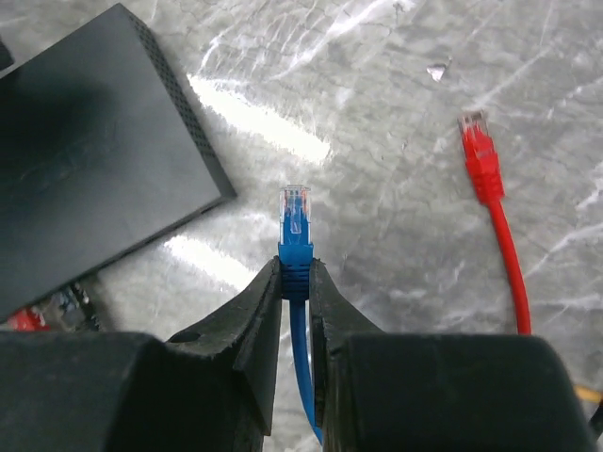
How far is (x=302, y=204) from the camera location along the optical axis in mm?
137

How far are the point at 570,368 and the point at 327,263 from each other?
13.3 cm

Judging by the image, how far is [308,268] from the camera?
0.459 feet

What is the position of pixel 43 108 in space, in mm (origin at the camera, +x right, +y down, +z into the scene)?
(-125, -54, 172)

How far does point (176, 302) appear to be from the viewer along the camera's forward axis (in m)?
0.20

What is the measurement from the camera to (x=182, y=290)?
19.9 cm

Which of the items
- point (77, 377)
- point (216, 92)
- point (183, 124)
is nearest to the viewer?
point (77, 377)

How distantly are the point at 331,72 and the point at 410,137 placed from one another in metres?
0.05

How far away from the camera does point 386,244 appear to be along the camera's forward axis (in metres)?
0.19

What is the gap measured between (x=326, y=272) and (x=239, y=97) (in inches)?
4.27

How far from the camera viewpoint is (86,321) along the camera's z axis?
189 mm

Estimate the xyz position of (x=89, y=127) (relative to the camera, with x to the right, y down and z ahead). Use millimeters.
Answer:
(-102, -45, 171)

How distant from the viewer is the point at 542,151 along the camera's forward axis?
17.7 cm

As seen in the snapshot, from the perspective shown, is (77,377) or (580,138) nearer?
(77,377)

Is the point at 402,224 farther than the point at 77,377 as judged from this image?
Yes

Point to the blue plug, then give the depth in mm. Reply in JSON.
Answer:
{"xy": [295, 214], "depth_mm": 137}

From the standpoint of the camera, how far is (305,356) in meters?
0.15

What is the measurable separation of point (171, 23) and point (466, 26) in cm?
14.8
